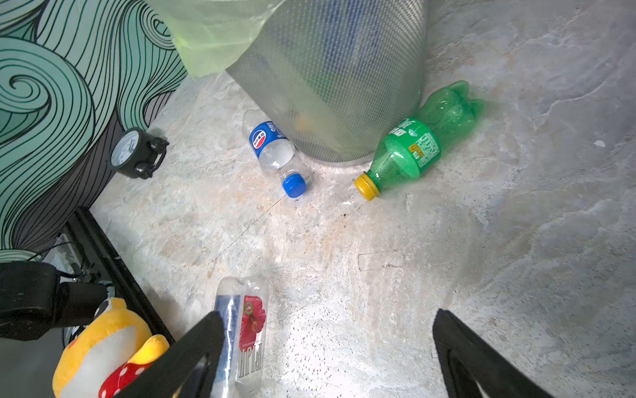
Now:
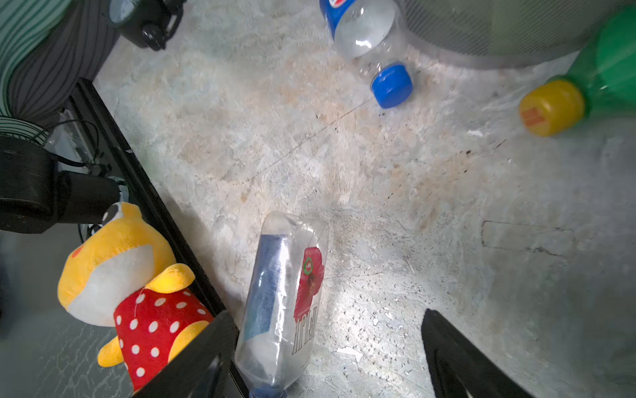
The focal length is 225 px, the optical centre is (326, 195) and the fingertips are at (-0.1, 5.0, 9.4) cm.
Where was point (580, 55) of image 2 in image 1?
[372, 160]
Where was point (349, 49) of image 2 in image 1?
[271, 165]
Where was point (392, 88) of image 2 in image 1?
[292, 186]
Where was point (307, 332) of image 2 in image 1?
[253, 363]
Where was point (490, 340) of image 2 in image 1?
[373, 334]
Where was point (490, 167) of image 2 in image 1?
[356, 221]
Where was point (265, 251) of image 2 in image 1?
[218, 304]
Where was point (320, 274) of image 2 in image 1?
[261, 316]
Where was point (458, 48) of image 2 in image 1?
[327, 159]
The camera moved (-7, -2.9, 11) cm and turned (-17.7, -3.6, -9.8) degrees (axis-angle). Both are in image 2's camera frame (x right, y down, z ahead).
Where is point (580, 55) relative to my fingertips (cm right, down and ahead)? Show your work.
Same point in image 1: (372, 160)
Lens distortion: small
Corrected for the turn = (372, 160) rotated by (17.7, 3.6, 9.8) degrees = (405, 93)
Shift in x = 405 − 580 = -175 px
Pixels from centre = 405 − 326 = 79 px
Depth = (focal length × move right − pixels from centre × move ahead) ÷ shift = (225 × (-7) − 79 × 11) ÷ (-175) = (-1575 − 869) ÷ (-175) = -2444 ÷ (-175) = 14.0 cm
Right of the camera ≈ 15.9 cm
Down from the camera ≈ -8.2 cm
From the fingertips = (right, down, depth) − fingertips = (15.9, -8.2, 14.0) − (-0.1, 5.0, 9.4) = (16.0, -13.2, 4.6) cm
Between the fingers? no
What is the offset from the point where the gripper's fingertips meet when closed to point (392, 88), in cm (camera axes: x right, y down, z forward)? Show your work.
Same point in image 1: (292, 186)
Lens distortion: small
Corrected for the turn = (292, 186) rotated by (17.7, 3.6, 9.8) degrees = (313, 109)
Shift in x = 313 − 392 = -79 px
Pixels from centre = 313 − 326 = -13 px
Depth = (focal length × move right − pixels from centre × move ahead) ÷ shift = (225 × (-7) − (-13) × 11) ÷ (-79) = (-1575 − (-143)) ÷ (-79) = -1432 ÷ (-79) = 18.1 cm
Right of the camera ≈ 5.3 cm
Down from the camera ≈ -8.2 cm
From the fingertips = (right, down, depth) − fingertips = (5.3, -8.2, 18.1) − (-0.1, 5.0, 9.4) = (5.4, -13.2, 8.7) cm
Between the fingers? no
